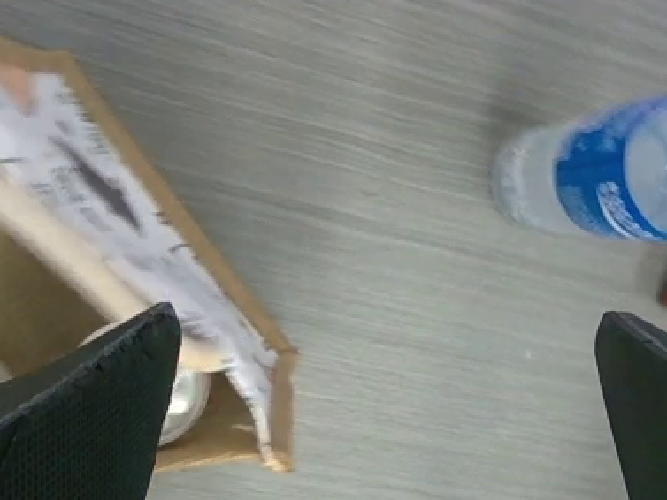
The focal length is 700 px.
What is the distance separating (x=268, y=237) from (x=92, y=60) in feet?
0.452

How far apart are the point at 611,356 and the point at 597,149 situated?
0.182 metres

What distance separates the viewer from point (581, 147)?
310mm

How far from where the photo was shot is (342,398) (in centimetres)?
42.7

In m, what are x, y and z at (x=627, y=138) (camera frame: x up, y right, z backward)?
(0.046, 0.121, -0.275)

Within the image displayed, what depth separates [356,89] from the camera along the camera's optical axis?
1.366 feet

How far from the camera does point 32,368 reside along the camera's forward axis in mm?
403

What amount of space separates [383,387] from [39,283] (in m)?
0.205

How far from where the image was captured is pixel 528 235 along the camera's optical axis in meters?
0.434

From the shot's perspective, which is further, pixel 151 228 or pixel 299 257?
pixel 299 257

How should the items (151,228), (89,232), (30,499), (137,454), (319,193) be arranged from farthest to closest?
(319,193) > (151,228) > (89,232) > (137,454) > (30,499)

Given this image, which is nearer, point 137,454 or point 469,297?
point 137,454

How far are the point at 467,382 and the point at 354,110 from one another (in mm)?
184

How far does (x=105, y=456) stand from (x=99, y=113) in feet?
1.035

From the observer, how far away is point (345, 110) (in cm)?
41.6

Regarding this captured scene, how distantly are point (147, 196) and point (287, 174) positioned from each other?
79 millimetres

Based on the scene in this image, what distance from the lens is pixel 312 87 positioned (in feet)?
1.357

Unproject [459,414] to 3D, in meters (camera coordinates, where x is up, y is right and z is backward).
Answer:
(-0.104, 0.080, -0.436)

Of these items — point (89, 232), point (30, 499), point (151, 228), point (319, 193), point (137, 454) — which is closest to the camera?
point (30, 499)

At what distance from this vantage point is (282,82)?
16.19 inches

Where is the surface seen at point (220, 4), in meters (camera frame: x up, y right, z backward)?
(0.141, -0.064, -0.405)

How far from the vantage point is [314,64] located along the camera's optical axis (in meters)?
0.413

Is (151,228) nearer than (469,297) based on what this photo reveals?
Yes
